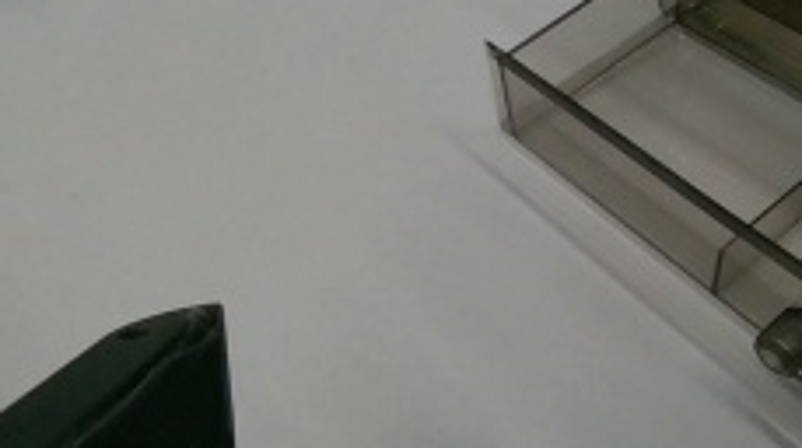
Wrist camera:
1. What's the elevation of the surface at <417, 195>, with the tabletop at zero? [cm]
0.0
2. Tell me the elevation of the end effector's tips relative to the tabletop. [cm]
5.3
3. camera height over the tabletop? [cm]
15.1
